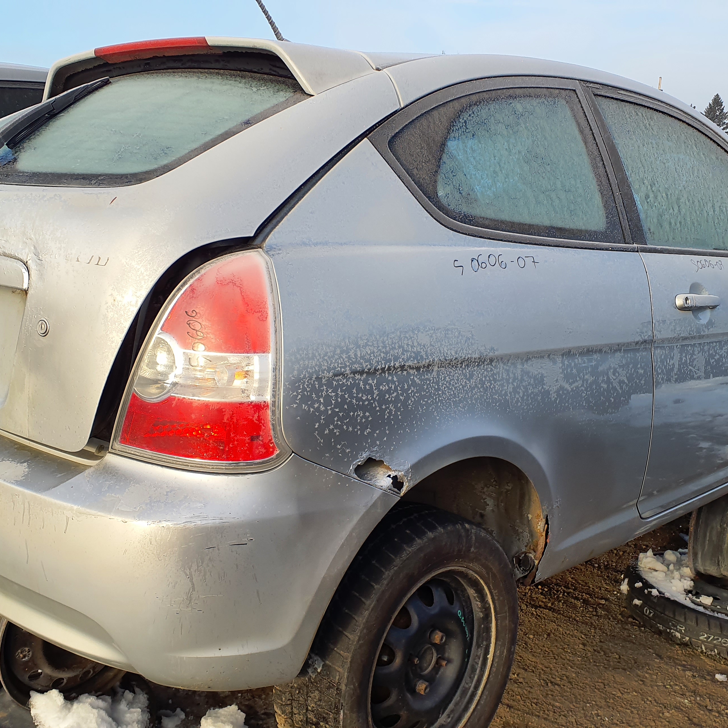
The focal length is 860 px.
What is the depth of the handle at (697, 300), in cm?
217.9
